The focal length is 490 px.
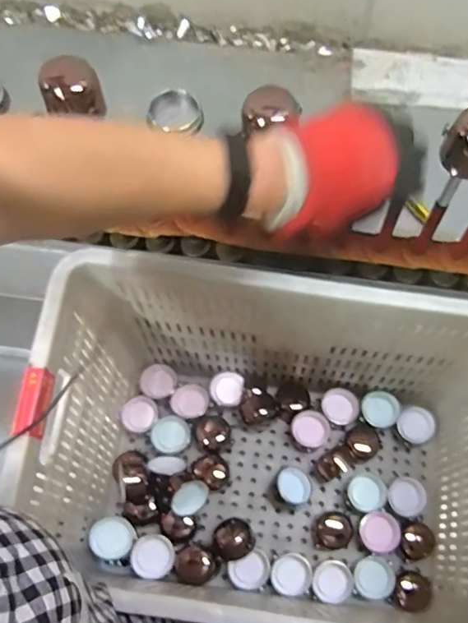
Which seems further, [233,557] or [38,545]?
[233,557]

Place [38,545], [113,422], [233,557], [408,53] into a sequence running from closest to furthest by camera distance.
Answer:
[38,545]
[233,557]
[113,422]
[408,53]

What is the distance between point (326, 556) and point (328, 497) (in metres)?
0.088

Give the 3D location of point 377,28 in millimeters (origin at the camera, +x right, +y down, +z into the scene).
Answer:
(223, -406, 869)

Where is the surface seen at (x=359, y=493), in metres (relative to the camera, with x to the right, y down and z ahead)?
(0.186, 0.272, 0.673)

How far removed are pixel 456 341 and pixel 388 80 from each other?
0.467 metres

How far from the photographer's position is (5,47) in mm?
936

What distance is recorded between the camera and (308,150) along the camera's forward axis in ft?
1.479

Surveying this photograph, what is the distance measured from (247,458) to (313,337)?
0.232m

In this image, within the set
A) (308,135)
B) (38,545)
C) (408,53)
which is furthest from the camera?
(408,53)

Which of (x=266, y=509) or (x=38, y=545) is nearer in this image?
(x=38, y=545)

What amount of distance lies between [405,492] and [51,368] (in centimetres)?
50.7

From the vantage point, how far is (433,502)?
2.197 feet

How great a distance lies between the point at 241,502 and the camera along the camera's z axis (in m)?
0.696

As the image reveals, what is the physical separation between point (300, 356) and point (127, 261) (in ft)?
0.844

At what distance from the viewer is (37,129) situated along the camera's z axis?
0.369 m

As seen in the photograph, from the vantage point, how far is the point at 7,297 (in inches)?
28.25

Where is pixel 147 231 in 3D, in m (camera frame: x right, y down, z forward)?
(-0.112, -0.092, 0.714)

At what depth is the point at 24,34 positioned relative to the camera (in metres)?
0.938

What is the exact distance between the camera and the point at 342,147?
0.447 m

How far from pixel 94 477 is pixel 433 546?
19.50 inches

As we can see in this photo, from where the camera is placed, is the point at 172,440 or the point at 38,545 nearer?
the point at 38,545

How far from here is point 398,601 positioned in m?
0.613
